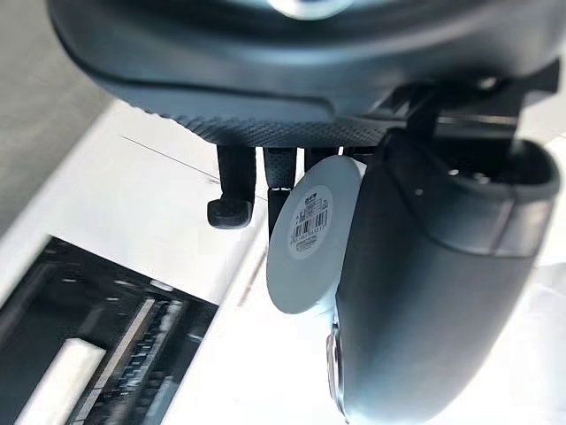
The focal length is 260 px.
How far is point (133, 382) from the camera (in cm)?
76.2
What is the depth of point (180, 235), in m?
0.890
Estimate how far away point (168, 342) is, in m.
0.802
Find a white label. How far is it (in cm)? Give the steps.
Location: (311, 221)
Opposite edges: (297, 259), (323, 185)
Apparent size = sqrt((323 - 297)^2 + (259 - 185)^2) = 78 px
Real size: about 2.9 cm
Depth = focal length * real size / apparent size = 260 * 2.9 / 78 = 9.7 cm
